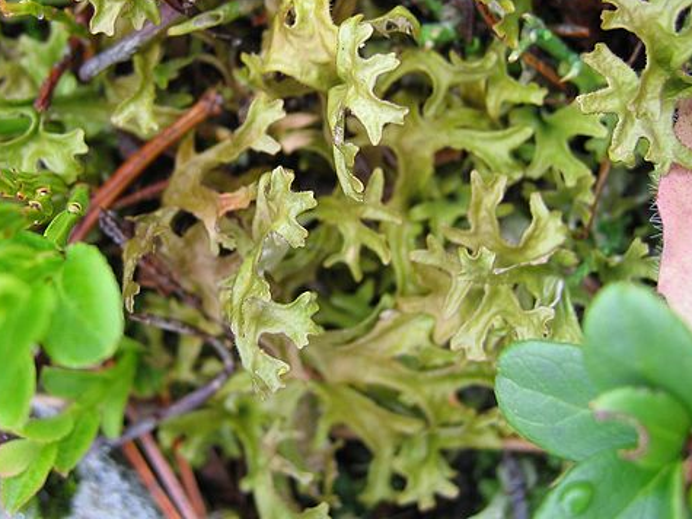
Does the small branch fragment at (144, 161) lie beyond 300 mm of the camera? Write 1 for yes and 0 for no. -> 0
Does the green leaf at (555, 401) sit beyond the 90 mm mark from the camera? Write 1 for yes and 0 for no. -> 1
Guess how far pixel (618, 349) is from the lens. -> 136 mm.
